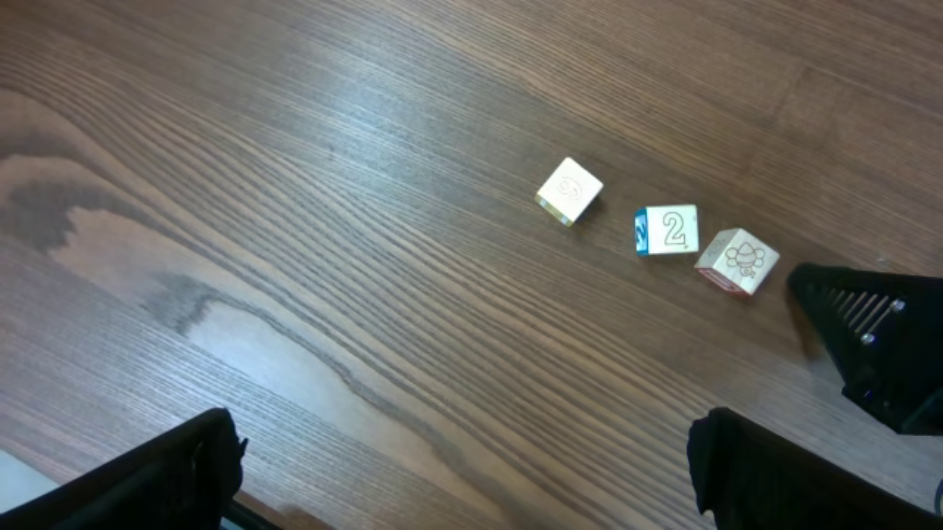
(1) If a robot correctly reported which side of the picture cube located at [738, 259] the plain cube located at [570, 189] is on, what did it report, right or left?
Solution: left
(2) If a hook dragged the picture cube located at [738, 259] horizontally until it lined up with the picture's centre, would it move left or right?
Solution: left
